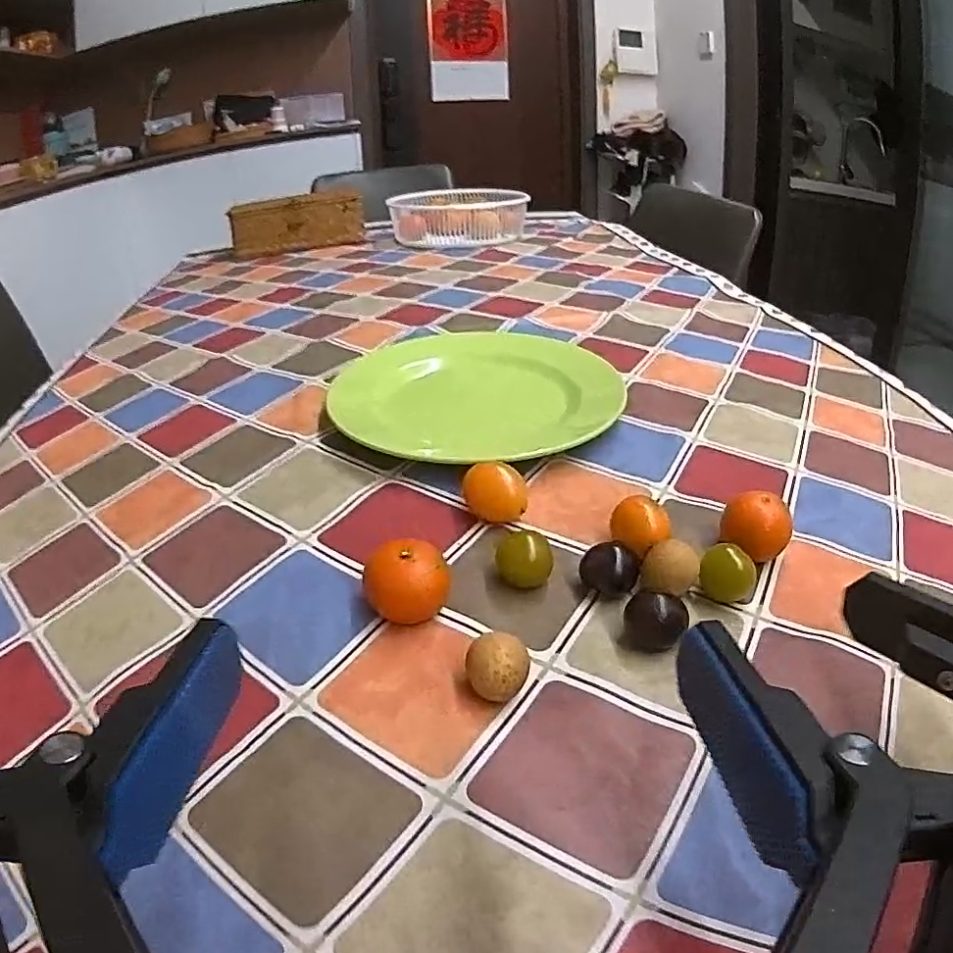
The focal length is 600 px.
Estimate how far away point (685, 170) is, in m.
2.07
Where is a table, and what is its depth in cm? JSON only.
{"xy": [898, 420], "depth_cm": 42.2}
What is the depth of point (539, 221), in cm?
120.8
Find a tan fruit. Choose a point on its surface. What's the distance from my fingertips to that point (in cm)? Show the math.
Where the fingertips would meet: at (456, 618), depth ≈ 13.1 cm
Tan fruit: at (498, 665), depth ≈ 22.4 cm
Ahead = object depth − fingertip depth = 22.4 − 13.1 = 9.3 cm
Right of the fingertips ≈ 1.6 cm
Down from the fingertips ≈ 4.4 cm
Distance = √(ahead² + right² + down²) = √(9.3² + 1.6² + 4.4²) = 10.4 cm
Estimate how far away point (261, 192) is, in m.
1.89
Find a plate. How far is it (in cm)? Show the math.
Pixel: (367, 403)
Edges: (324, 404), (626, 392)
Size in pixels = √((626 − 324)² + (404 − 392)²) = 302 px
Actual size ≈ 21.8 cm
Distance = focal length × actual size ÷ size in pixels = 600 × 21.8 ÷ 302 = 43.3 cm
